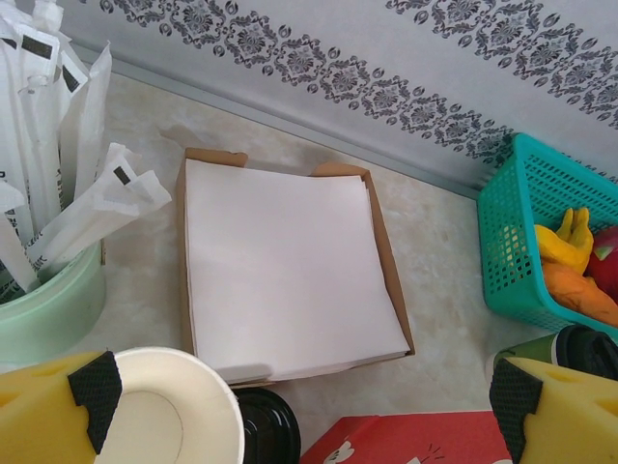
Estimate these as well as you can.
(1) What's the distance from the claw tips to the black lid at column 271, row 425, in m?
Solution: About 0.247 meters from the black lid at column 271, row 425.
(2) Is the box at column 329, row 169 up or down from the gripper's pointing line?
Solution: In the tool frame, the vertical direction toward the box at column 329, row 169 is down.
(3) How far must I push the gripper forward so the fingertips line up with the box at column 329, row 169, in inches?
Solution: Something like 13.6 inches.
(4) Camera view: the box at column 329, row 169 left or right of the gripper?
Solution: Easy: right.
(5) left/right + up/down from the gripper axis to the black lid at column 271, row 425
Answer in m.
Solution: Shift 0.027 meters to the left and 0.202 meters down.
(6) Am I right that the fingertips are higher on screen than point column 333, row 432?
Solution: Yes.
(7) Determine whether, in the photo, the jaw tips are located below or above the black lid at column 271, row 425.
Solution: The jaw tips appear above the black lid at column 271, row 425 in the photo.
